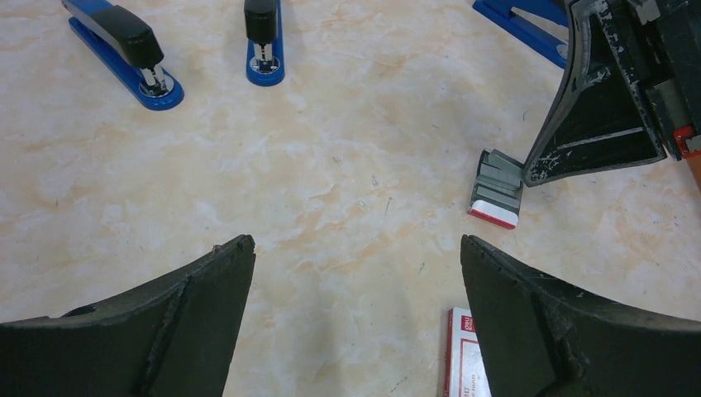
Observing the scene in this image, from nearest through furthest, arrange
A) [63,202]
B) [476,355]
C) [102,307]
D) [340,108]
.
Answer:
1. [102,307]
2. [476,355]
3. [63,202]
4. [340,108]

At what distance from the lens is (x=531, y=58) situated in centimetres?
42.2

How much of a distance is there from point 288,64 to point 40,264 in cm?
26.2

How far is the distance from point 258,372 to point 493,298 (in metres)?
0.17

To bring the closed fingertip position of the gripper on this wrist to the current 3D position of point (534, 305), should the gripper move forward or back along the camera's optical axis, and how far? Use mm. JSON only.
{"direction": "back", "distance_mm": 61}

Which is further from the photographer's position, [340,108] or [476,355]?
[340,108]

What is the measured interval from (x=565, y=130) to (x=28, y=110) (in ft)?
1.36

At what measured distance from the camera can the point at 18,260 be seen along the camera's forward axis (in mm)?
235

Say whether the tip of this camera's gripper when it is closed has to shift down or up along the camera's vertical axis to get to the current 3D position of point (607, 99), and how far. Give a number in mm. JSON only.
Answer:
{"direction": "up", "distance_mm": 76}

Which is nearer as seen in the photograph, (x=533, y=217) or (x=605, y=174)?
(x=533, y=217)

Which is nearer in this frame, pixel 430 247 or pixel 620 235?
pixel 430 247

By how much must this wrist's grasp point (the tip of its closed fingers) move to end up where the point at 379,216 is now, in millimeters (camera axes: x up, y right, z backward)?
(5, 19, -137)

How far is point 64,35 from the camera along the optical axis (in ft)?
1.13

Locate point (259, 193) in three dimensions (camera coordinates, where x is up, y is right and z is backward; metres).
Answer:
(0.004, -0.076, -0.283)

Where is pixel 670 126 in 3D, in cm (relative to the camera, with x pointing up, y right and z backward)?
(3.8, 16.5, -18.5)

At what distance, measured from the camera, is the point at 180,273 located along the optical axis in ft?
0.33

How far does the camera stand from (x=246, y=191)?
0.927 ft

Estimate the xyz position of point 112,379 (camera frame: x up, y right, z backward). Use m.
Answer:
(-0.032, -0.044, -0.063)

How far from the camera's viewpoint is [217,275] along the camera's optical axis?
110 millimetres

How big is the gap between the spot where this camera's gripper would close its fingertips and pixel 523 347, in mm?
74

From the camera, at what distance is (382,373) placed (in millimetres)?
228

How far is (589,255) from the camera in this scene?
0.957 ft

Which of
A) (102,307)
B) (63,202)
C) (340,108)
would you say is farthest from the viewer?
(340,108)

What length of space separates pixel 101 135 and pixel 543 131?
0.34 m

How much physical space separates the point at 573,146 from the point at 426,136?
134 mm

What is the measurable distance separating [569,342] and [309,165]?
0.25 metres

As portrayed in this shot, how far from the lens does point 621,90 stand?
0.643 feet
